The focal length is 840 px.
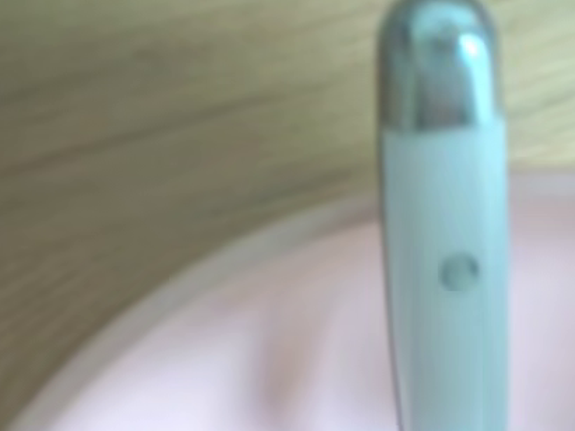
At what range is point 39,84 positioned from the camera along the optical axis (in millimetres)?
219

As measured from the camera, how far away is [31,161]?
0.714 ft

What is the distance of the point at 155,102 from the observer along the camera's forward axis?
0.725ft

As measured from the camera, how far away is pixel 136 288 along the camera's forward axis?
0.217 metres

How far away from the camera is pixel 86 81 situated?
8.66 inches

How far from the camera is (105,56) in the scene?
8.69 inches

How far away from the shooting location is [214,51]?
0.731 feet

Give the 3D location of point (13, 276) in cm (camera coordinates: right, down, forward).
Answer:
(-7.1, 1.6, 21.5)

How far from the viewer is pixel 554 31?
232 millimetres

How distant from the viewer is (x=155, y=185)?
0.720 ft
